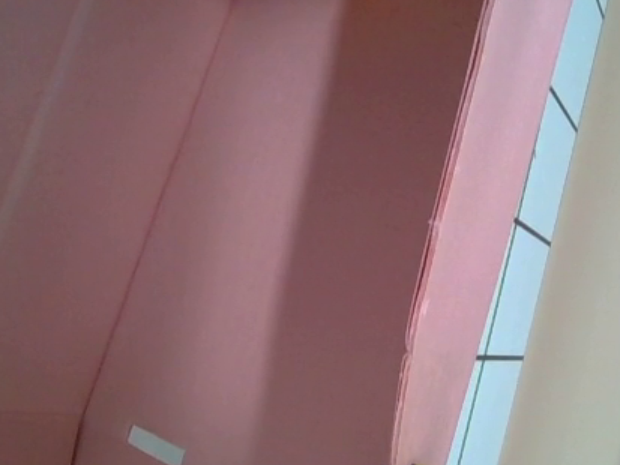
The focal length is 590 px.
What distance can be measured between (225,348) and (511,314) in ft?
1.02

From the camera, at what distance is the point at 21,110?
0.17m

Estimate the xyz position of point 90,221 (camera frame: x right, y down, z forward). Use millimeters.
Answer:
(-66, -3, 191)

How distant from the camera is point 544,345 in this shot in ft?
1.65

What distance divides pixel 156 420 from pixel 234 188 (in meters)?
0.08

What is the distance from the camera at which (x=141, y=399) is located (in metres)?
0.20

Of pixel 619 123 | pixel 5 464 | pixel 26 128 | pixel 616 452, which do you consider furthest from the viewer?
pixel 619 123

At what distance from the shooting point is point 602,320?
486 mm

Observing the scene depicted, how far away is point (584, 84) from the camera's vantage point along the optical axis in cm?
48.7

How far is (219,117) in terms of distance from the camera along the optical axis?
0.20m

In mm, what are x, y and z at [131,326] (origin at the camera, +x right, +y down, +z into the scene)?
(-59, 32, 205)

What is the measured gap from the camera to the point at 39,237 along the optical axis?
0.18 m

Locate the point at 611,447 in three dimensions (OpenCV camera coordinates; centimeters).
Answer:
(25.5, 18.2, 46.2)

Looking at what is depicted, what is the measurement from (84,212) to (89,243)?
0.01 meters

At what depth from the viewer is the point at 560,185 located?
0.48 m

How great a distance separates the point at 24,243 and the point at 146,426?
68 mm

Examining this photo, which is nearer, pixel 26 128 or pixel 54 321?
pixel 26 128

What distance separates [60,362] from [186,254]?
0.05 metres

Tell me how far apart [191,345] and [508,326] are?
313 millimetres

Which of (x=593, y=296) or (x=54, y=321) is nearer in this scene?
(x=54, y=321)

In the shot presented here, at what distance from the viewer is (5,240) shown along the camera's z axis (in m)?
0.17

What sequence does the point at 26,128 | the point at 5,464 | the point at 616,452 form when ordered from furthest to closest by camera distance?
1. the point at 616,452
2. the point at 5,464
3. the point at 26,128
